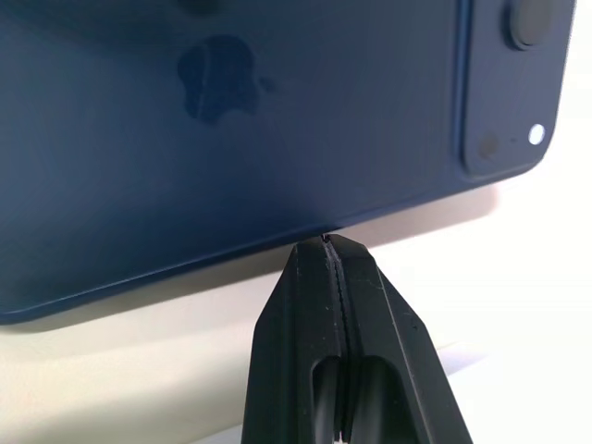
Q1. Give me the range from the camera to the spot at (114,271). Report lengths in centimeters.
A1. 8.1 centimeters

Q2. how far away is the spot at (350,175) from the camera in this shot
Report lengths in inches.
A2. 3.5 inches

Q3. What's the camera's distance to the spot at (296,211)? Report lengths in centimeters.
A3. 8.6 centimeters

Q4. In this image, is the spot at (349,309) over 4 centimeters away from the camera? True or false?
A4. True

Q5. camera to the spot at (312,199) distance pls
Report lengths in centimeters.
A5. 8.6 centimeters

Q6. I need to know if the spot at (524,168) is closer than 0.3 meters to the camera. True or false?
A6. True

